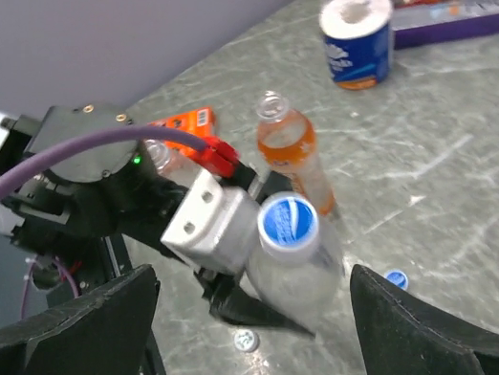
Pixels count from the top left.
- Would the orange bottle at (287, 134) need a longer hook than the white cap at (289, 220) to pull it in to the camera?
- yes
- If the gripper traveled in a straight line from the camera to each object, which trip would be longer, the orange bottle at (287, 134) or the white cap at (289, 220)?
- the orange bottle
